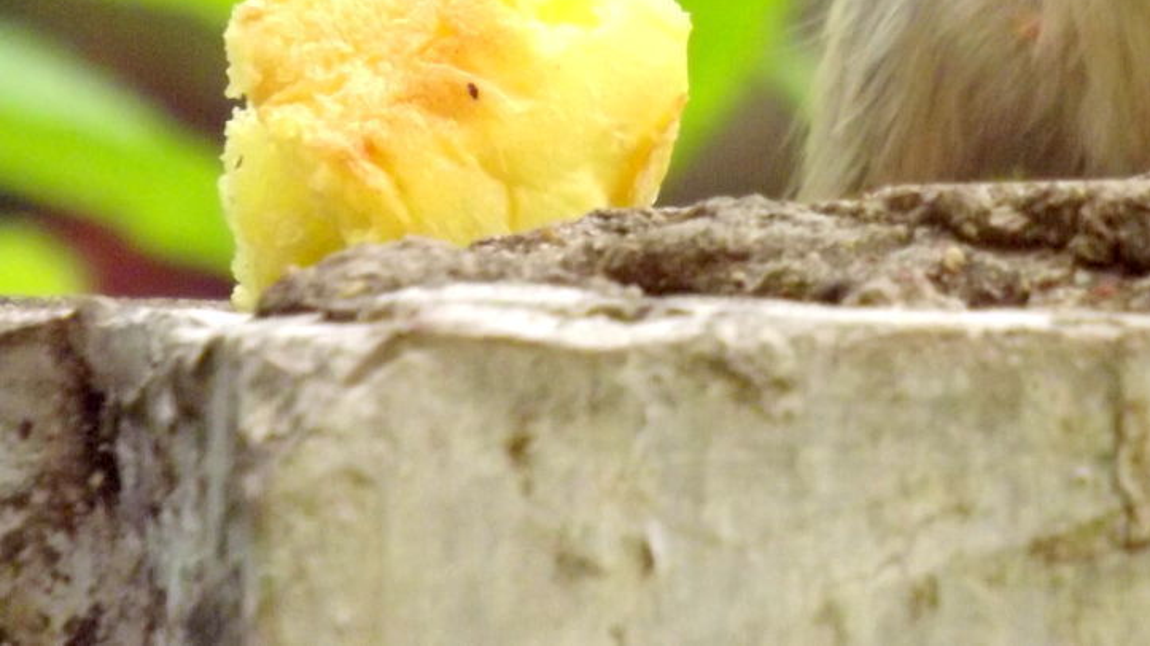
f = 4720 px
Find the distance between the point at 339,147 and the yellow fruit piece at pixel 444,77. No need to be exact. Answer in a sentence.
The direct distance between the point at 339,147 and the yellow fruit piece at pixel 444,77 works out to 1 cm.

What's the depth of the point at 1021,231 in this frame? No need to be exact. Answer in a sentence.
The point at 1021,231 appears at a camera distance of 36 cm.

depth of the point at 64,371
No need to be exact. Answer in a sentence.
The distance from the camera to the point at 64,371 is 35 cm.

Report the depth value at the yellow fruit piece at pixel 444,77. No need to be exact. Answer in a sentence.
Judging by eye, the yellow fruit piece at pixel 444,77 is 39 cm from the camera.

